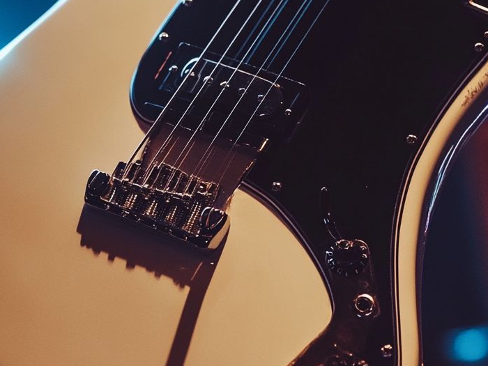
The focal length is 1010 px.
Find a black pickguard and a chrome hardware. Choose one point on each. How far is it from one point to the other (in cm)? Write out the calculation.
Black pickguard: at (355, 84), depth ≈ 54.0 cm
Chrome hardware: at (160, 201), depth ≈ 50.8 cm
Difference in the image plane ≈ 11.6 cm
Depth difference = 54.0 − 50.8 = 3.2 cm
Total distance = √(difference in the image plane² + depth difference²) = √(11.6² + 3.2²) = 12.0 cm
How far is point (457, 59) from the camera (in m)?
0.541
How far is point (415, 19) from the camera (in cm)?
55.7
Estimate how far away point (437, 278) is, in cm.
78.1
